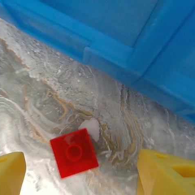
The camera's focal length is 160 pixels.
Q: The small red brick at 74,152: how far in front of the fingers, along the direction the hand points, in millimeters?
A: 27 mm
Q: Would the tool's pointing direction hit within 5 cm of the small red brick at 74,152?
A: yes
